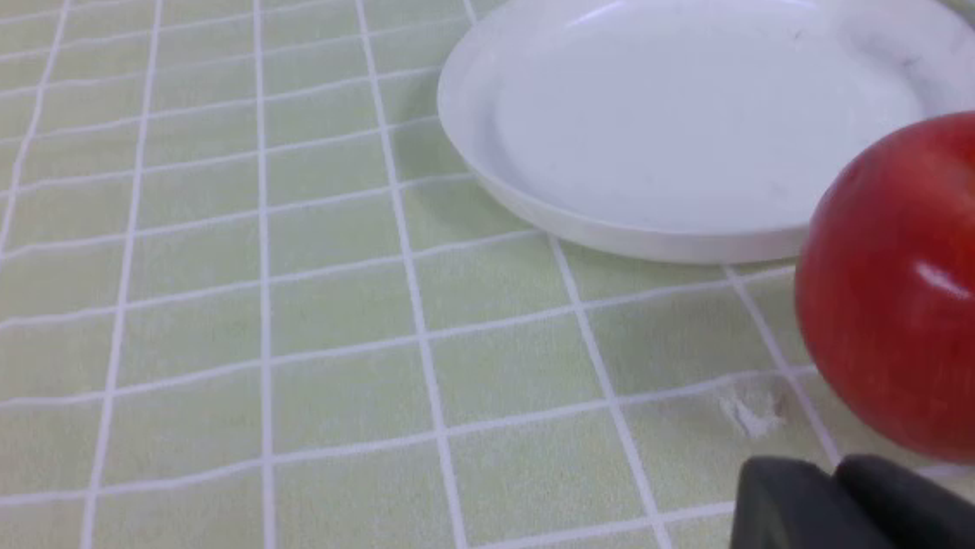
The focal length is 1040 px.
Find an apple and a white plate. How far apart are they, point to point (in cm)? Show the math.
Apple: at (884, 275), depth: about 22.5 cm
White plate: at (661, 106), depth: about 38.5 cm
Difference in the image plane: about 6.9 cm
Depth difference = 38.5 - 22.5 = 16.0 cm
Total distance = sqrt(difference in the image plane^2 + depth difference^2) = sqrt(6.9^2 + 16.0^2) = 17.4 cm
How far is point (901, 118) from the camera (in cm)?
35.8
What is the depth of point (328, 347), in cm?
31.8
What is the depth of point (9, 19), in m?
0.528
